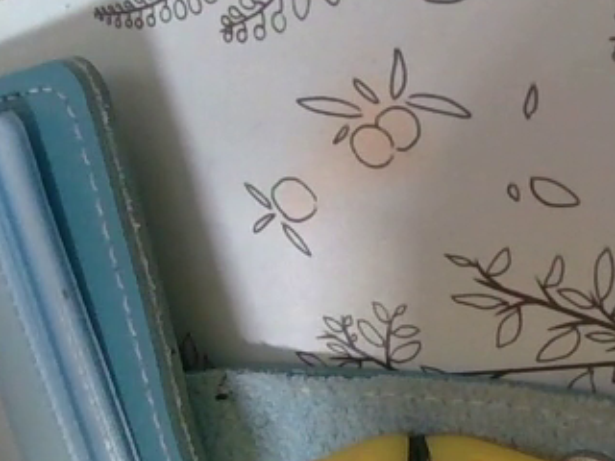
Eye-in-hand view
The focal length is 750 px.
1. distance from camera to point (110,438)?
9.7 cm.
2. distance from camera to point (604,327)?
7.6 cm.
3. distance from camera to point (614,97)?
6.8 cm.
